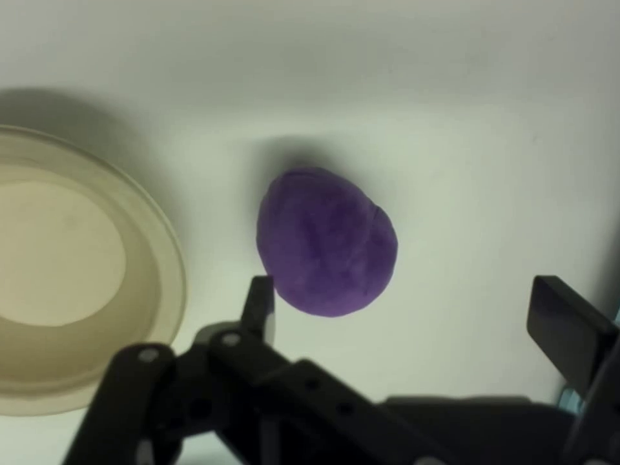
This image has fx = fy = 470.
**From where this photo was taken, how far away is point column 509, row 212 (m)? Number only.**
0.305

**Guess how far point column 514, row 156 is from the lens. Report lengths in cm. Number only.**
28.9

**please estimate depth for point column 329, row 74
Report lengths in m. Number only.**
0.247

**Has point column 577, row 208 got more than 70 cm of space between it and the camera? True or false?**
false

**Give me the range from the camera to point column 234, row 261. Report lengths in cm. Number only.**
28.1

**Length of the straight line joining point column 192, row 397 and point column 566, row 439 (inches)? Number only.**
3.1

